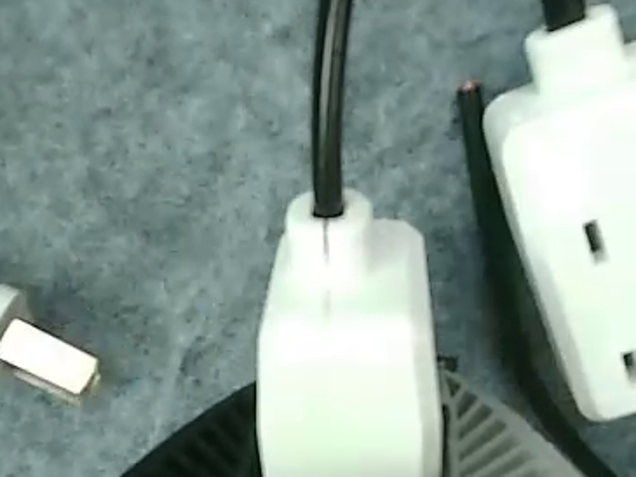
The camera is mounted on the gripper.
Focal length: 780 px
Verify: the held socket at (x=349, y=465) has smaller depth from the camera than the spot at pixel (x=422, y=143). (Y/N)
Y.
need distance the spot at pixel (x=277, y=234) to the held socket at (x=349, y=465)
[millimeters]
42 millimeters.
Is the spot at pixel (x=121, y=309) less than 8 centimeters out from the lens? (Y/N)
N.
